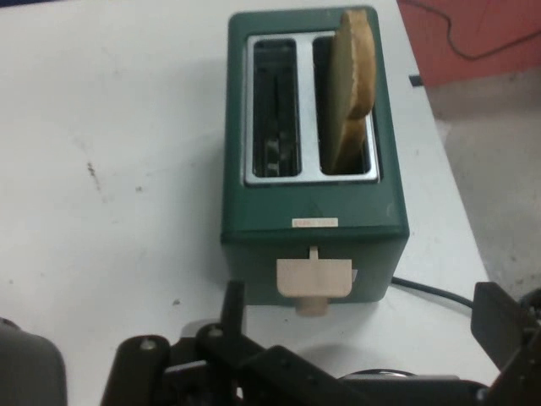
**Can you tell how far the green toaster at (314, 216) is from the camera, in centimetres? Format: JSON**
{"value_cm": 34.5}

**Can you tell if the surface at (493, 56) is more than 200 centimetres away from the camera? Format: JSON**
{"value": false}

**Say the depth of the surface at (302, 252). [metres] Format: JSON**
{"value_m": 0.355}

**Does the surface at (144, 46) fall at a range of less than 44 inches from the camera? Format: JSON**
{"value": true}

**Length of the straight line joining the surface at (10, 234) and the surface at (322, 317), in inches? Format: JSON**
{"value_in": 12.8}

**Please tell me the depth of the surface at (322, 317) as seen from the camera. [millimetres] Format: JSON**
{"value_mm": 474}

